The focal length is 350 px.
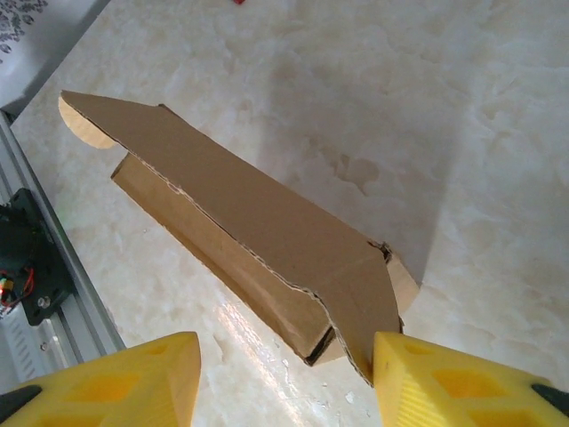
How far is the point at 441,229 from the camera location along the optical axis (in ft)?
0.853

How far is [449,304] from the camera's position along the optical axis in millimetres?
245

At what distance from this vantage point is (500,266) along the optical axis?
0.781ft

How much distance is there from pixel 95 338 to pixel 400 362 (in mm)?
384

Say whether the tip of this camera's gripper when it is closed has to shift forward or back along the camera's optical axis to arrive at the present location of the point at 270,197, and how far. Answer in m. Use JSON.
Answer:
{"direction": "forward", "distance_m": 0.036}

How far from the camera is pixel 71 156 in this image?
47.5 cm

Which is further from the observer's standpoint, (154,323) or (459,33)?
(154,323)

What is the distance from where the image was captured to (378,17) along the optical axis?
13.12 inches

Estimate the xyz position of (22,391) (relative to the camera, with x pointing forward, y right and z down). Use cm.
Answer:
(6.2, -4.7, 3.1)

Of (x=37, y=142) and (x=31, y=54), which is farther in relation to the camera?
(x=31, y=54)

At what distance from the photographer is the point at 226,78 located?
394 millimetres

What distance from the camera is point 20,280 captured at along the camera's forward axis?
1.388 feet

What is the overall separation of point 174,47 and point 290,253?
17.28 inches

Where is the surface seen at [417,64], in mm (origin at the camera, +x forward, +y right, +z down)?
(303, 116, -133)

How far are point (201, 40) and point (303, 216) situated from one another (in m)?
0.391

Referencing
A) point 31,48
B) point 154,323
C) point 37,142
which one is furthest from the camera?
point 31,48

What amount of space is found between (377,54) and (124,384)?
0.334 meters

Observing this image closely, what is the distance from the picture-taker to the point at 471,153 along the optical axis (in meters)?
0.265

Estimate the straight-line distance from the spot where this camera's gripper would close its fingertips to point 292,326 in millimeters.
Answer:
35

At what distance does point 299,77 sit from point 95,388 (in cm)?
33.7

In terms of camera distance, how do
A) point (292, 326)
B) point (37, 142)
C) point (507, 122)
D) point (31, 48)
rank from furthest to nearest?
point (31, 48) > point (37, 142) > point (507, 122) > point (292, 326)

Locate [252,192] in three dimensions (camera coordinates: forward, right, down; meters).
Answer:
(0.130, -0.012, -0.009)

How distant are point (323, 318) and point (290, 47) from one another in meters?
0.325

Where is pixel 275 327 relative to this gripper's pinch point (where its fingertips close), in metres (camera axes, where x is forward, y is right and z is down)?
(0.039, -0.004, 0.006)

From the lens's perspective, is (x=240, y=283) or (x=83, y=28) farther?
(x=83, y=28)

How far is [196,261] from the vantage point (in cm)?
34.3

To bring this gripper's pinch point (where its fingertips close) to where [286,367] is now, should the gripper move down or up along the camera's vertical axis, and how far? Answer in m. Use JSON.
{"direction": "down", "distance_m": 0.085}
